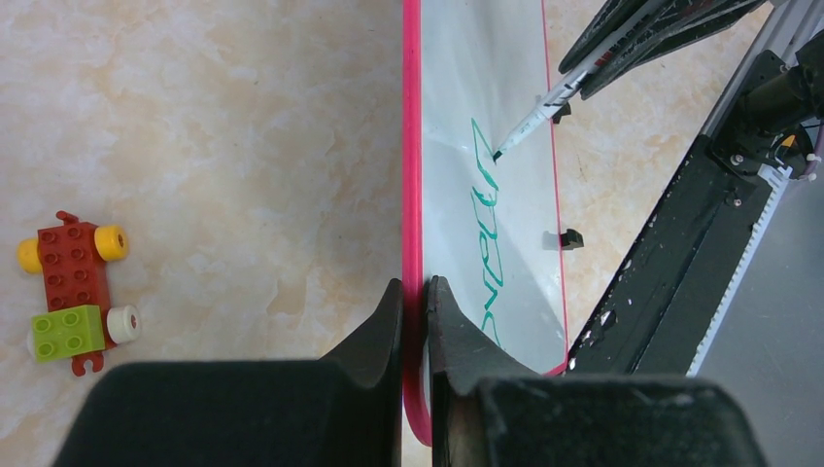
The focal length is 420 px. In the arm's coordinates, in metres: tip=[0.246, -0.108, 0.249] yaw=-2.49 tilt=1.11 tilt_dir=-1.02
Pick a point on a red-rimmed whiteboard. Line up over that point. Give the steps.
Red-rimmed whiteboard: pixel (482, 219)
Where the gripper would land: (366, 314)
Error right in the image ≈ 0.041 m
Error up in the image ≈ 0.039 m
Image right, in the arm's axes = (cos(yaw), sin(yaw)) = (cos(-2.49), sin(-2.49)) = (-0.795, -0.606)
Image up, in the arm's axes = (-sin(yaw), cos(yaw)) = (0.606, -0.795)
Move = error right × image right + error up × image up = 0.041 × (-0.795, -0.606) + 0.039 × (0.606, -0.795) = (-0.009, -0.056) m
Target = tip + move = (0.246, -0.108) + (-0.009, -0.056) = (0.237, -0.164) m
Length of the move = √((-0.009)² + (-0.056)²) = 0.057 m
Lined up to begin with (within 0.02 m)? 0.057 ≥ 0.02, so no
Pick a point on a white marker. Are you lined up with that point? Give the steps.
White marker: pixel (565, 89)
Where the gripper would land: (366, 314)
Error right in the image ≈ 0.078 m
Error up in the image ≈ 0.103 m
Image right, in the arm's axes = (cos(yaw), sin(yaw)) = (cos(-2.49), sin(-2.49)) = (-0.795, -0.606)
Image up, in the arm's axes = (-sin(yaw), cos(yaw)) = (0.606, -0.795)
Move = error right × image right + error up × image up = 0.078 × (-0.795, -0.606) + 0.103 × (0.606, -0.795) = (0.000, -0.129) m
Target = tip + move = (0.246, -0.108) + (0.000, -0.129) = (0.246, -0.237) m
Length of the move = √(0.000² + (-0.129)²) = 0.129 m
Lined up (within 0.02 m)? 0.129 ≥ 0.02, so no
